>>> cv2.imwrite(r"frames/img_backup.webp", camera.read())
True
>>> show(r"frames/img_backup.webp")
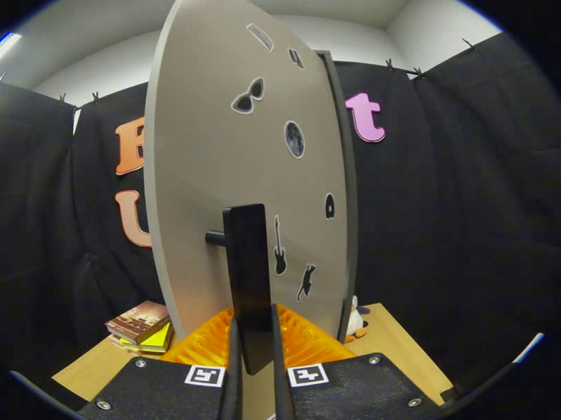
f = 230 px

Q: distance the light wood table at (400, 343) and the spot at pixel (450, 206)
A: roughly 64.7 cm
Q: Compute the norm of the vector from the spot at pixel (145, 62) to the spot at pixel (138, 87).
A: roughly 34.2 cm
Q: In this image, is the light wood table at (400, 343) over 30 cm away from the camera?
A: yes
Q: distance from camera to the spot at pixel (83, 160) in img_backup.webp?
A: roughly 82.1 cm
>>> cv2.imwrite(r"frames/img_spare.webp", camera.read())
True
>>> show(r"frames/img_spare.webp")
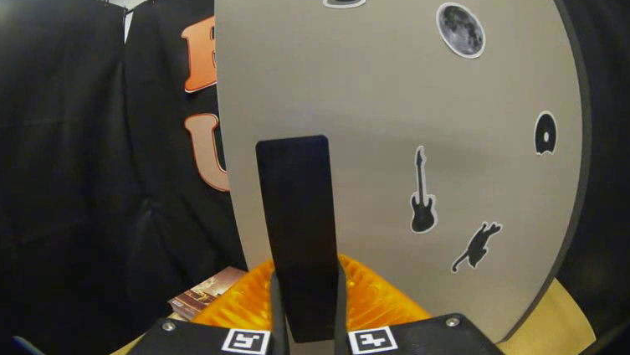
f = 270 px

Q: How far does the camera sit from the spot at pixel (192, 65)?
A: roughly 89.1 cm
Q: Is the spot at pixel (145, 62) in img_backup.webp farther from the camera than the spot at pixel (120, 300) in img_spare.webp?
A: yes
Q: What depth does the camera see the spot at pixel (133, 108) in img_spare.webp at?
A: roughly 93.0 cm
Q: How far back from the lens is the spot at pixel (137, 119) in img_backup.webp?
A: roughly 85.2 cm
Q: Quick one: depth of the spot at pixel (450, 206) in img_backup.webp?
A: roughly 77.1 cm
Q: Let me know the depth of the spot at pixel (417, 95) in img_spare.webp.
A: roughly 15.7 cm
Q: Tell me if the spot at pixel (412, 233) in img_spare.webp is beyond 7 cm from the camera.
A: yes
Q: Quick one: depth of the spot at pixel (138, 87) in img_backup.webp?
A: roughly 84.6 cm
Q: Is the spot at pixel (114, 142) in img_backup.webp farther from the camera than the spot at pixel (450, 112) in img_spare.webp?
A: yes
